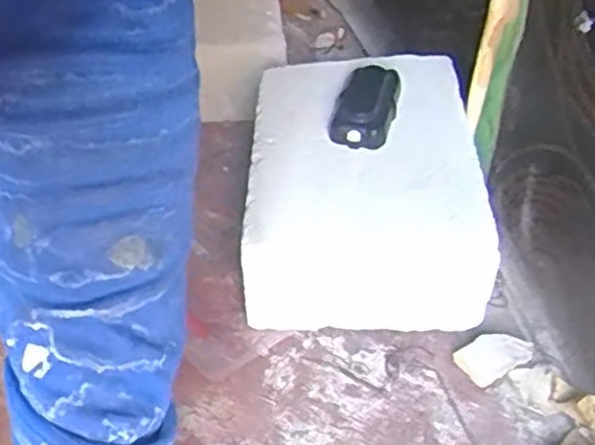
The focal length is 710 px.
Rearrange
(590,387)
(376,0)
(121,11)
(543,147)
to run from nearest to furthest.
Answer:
1. (121,11)
2. (590,387)
3. (543,147)
4. (376,0)

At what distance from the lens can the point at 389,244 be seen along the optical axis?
22.33 inches

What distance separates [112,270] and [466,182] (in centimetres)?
36.8

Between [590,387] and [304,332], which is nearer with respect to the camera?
[590,387]

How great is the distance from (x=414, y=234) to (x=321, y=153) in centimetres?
11.3

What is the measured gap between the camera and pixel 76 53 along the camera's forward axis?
272 millimetres

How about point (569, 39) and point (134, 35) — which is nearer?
point (134, 35)

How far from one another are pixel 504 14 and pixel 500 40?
48 millimetres

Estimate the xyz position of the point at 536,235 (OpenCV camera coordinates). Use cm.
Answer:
(20.3, 1.1, 61.1)

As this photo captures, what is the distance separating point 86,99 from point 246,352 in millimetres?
345

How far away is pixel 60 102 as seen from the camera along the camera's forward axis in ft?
0.899

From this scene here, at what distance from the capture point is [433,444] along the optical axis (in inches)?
20.26

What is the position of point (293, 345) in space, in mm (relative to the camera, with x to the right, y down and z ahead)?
(-3, 102, 588)

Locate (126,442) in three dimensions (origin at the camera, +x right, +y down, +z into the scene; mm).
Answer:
(-67, 87, 279)

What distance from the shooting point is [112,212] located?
0.281 meters

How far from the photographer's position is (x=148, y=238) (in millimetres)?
290

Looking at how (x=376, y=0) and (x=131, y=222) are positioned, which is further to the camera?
(x=376, y=0)

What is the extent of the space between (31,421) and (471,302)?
0.379 meters

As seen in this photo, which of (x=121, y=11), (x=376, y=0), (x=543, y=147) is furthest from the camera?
(x=376, y=0)

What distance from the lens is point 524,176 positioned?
0.619m

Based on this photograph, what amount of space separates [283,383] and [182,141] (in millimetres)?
310

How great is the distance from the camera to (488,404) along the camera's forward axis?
539mm

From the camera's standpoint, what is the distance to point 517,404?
0.537 metres
